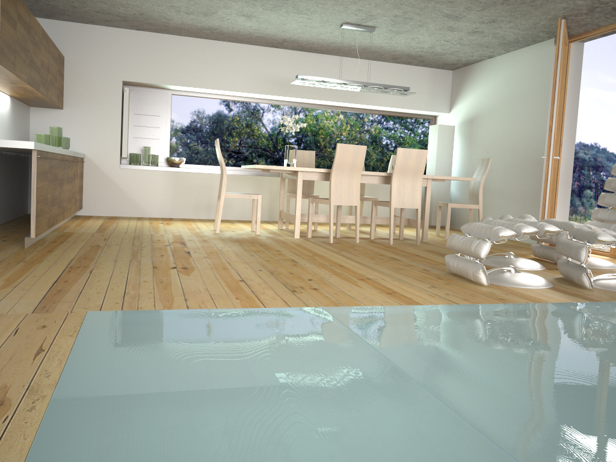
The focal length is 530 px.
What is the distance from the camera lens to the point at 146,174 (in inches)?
282

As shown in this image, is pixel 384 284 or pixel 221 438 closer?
pixel 221 438

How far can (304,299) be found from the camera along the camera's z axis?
285 cm

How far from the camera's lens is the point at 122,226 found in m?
5.92

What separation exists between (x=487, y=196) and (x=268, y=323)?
5.74 m

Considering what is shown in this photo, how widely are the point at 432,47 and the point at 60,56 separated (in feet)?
15.3

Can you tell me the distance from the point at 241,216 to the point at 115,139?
1.97m

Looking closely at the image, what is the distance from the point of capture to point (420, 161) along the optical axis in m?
5.63

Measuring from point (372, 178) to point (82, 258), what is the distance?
3.19 metres

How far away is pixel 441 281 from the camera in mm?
3613

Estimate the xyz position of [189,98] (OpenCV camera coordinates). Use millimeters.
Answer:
(-1705, -1666, 7653)

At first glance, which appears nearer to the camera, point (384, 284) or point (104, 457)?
point (104, 457)

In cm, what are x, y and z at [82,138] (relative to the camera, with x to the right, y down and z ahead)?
(-292, -99, 689)

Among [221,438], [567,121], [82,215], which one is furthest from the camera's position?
[82,215]

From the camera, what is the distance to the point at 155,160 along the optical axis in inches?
289

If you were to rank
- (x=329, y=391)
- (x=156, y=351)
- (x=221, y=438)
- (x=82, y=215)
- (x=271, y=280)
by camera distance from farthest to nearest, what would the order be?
(x=82, y=215), (x=271, y=280), (x=156, y=351), (x=329, y=391), (x=221, y=438)

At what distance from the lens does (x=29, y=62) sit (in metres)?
4.79

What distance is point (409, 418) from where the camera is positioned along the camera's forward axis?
1.48m

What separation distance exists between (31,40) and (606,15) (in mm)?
5568

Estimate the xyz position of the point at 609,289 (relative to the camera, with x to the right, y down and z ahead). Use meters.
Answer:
(2.05, 0.51, 3.64)

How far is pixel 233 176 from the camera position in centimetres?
749

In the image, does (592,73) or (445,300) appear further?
(592,73)

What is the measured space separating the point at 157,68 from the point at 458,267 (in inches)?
200
